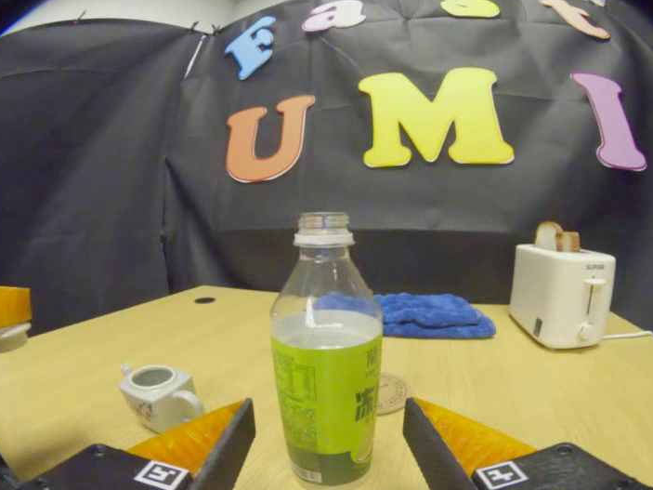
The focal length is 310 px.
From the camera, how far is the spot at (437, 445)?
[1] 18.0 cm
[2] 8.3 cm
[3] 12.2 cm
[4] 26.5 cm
2
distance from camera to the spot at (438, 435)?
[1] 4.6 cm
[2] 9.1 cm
2
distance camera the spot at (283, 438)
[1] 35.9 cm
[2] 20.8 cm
2
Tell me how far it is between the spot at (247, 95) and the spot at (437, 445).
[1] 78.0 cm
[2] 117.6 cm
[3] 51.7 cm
2
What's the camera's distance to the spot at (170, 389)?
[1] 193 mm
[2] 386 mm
1
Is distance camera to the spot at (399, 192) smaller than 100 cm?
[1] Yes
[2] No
1
